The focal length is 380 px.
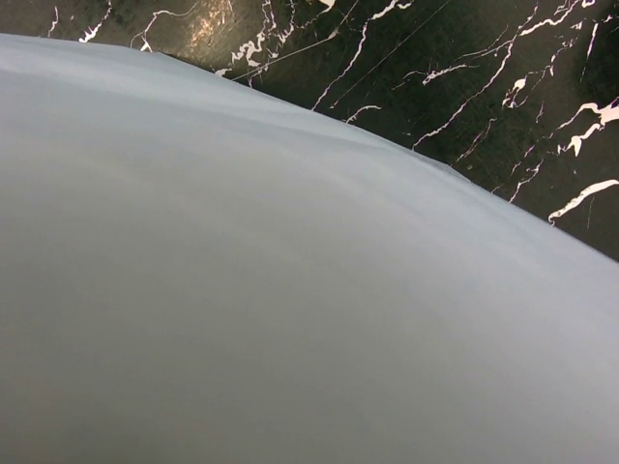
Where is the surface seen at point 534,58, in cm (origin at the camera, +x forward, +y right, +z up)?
(23.2, 13.7, 11.0)

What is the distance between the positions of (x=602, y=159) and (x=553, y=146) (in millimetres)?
34

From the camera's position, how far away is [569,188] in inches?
10.26

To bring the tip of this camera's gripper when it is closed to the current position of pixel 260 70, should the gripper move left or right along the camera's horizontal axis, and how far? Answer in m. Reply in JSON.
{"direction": "left", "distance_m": 0.033}

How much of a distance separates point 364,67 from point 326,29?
0.033m

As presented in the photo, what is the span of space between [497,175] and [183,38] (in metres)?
0.229

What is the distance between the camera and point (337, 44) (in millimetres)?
237

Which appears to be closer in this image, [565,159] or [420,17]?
[420,17]

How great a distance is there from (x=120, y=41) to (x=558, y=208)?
321mm

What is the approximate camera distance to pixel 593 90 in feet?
0.774

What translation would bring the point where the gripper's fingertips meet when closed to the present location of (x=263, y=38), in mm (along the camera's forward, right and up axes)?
(90, -30, 145)

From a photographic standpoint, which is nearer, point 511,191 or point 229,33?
point 229,33

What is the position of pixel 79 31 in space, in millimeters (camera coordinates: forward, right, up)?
(245, -153, 134)

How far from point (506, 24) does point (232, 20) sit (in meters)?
0.168

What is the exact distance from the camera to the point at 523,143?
252 mm

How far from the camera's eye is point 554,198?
0.867 feet

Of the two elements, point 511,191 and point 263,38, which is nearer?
point 263,38

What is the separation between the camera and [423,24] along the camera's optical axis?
0.229 metres

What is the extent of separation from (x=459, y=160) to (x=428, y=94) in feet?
0.165

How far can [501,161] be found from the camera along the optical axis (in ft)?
0.844

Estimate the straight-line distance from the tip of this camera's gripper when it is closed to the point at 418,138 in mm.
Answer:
155

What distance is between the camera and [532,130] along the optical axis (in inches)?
9.76

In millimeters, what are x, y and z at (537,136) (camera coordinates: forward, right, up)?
(249, 149, 66)

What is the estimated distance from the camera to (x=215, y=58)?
24.6 centimetres
